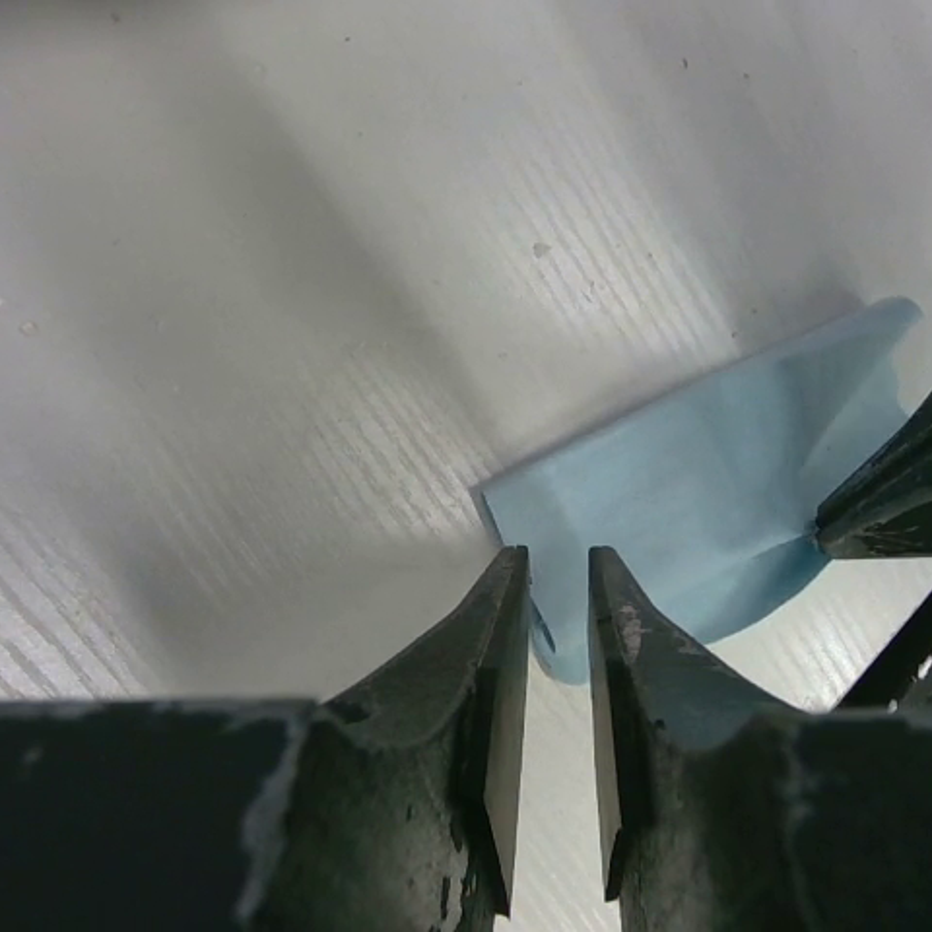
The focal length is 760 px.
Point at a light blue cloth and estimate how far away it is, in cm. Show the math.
Position in the image: (707, 480)
Edge pixels: (687, 386), (779, 602)
Size in the image = √((779 - 687)² + (602 - 386)²) = 235 px
Actual size ≈ 6.4 cm
Depth = focal length · actual size / size in the image = 760 · 6.4 / 235 = 20.7 cm
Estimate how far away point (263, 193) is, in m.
0.15
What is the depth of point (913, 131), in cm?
23.8
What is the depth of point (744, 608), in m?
0.20
